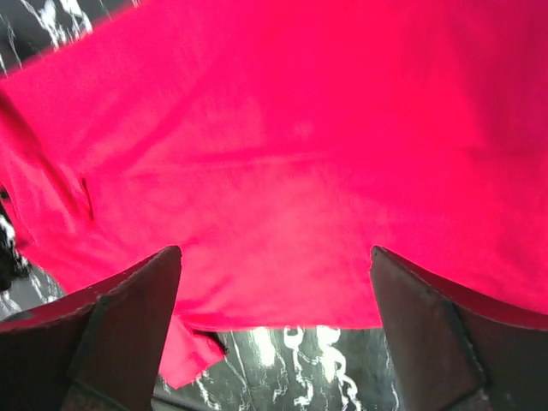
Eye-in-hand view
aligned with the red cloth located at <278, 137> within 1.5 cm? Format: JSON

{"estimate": false}

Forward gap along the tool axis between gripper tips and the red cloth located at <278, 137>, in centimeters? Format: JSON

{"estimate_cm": 11.8}

